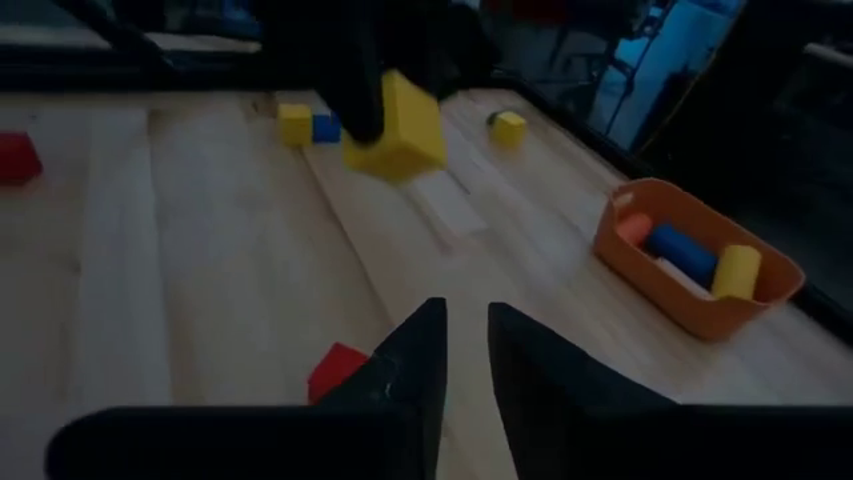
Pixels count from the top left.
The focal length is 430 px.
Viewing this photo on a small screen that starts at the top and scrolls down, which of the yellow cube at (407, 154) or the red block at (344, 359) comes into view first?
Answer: The yellow cube
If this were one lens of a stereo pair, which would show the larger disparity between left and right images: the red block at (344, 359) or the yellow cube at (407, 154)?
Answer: The yellow cube
